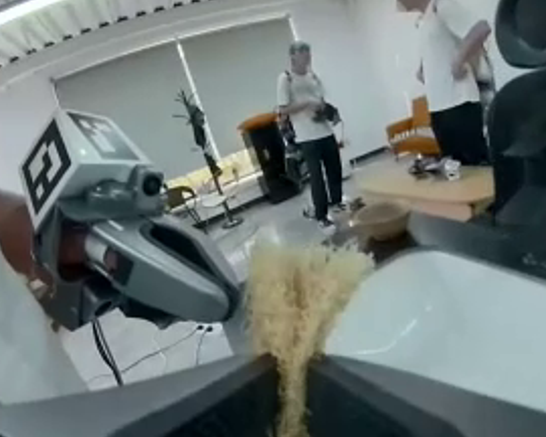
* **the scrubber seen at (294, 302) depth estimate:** 0.108m
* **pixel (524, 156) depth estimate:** 0.267m
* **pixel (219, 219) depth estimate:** 3.892m
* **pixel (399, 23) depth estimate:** 3.532m
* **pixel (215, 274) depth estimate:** 0.207m
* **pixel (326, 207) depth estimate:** 2.877m
